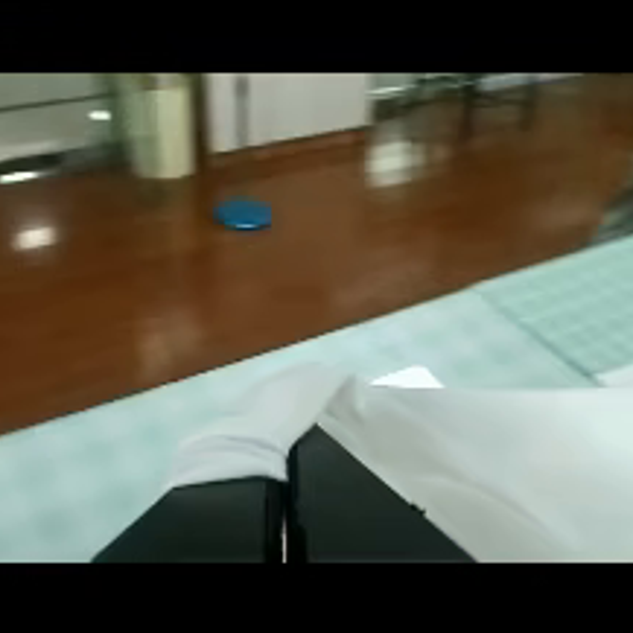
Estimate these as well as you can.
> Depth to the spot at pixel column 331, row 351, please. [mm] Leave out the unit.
1076
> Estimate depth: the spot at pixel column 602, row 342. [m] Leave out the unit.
1.19
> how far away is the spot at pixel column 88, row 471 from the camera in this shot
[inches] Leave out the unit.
33
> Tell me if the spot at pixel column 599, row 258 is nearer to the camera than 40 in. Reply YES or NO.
NO.
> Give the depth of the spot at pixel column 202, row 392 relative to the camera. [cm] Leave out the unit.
98
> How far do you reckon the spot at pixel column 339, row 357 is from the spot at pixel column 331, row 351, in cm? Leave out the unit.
2
